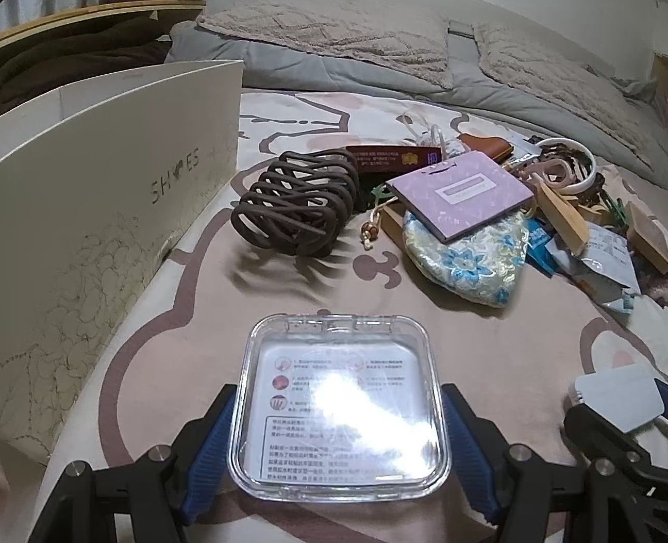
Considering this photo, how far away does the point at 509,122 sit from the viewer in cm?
69.2

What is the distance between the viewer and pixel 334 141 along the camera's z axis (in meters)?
0.353

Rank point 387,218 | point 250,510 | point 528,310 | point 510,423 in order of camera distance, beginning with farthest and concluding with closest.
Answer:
point 387,218 → point 528,310 → point 510,423 → point 250,510

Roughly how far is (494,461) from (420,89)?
2.663ft

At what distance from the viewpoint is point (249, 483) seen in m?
0.081

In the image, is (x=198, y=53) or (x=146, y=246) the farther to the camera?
(x=198, y=53)

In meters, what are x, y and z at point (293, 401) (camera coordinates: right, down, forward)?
(-0.014, 0.045, 0.103)

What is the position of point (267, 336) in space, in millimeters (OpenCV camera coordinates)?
(-27, 25, 122)

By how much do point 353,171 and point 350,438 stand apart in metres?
0.160

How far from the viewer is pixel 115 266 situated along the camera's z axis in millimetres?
136

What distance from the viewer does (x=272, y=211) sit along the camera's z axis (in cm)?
15.3

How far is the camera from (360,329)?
12.4cm

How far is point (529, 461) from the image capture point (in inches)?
2.40

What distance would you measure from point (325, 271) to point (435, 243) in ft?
0.221

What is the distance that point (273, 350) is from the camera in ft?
0.387

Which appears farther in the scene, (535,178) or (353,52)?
(353,52)

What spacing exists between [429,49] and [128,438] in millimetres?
930

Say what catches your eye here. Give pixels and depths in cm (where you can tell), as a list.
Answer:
- floral pouch (463, 258): 17.1 cm
- purple notebook (463, 191): 20.5 cm
- clear square plastic case (339, 408)
- white shoe box (81, 201): 10.0 cm
- remote (618, 399)
